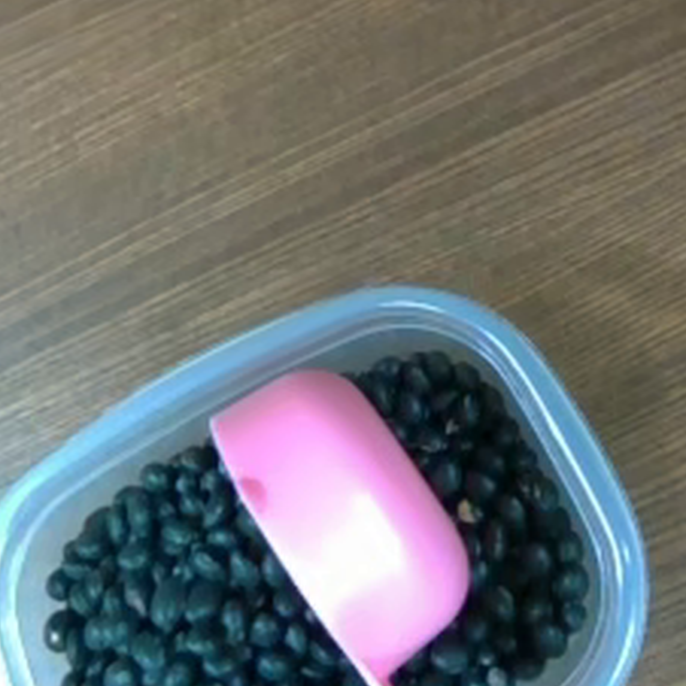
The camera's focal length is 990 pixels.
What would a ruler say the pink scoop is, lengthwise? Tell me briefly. Around 2.8 inches, longest side.
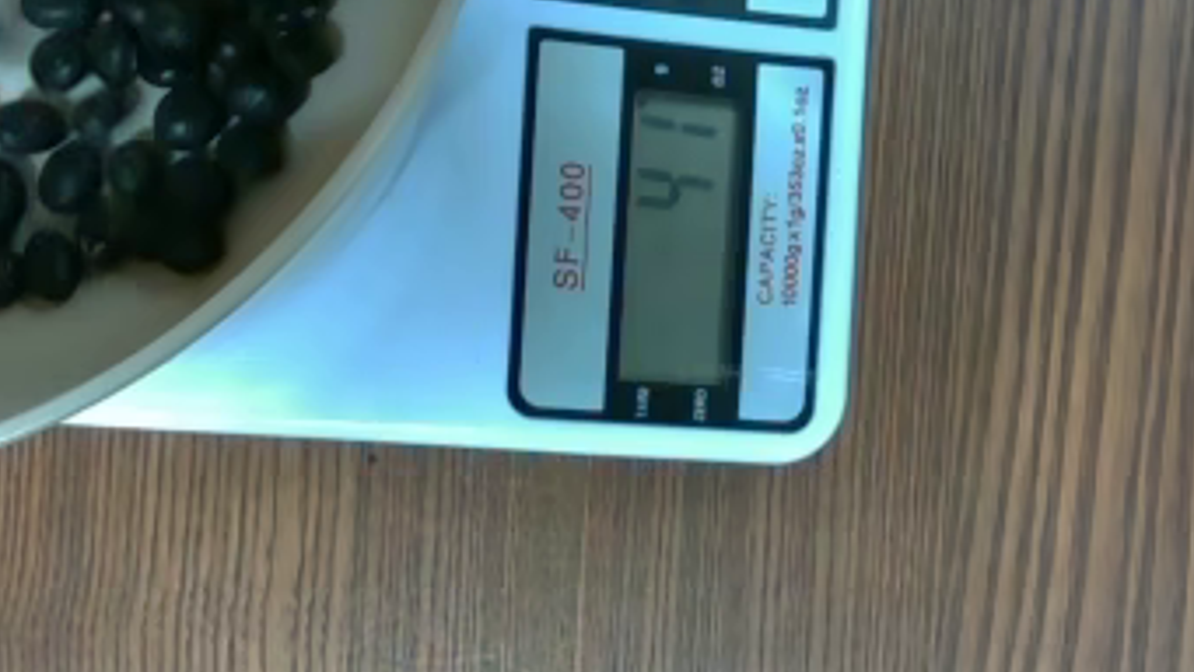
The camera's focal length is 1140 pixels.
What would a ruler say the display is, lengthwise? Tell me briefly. Around 2.0 inches, longest side.
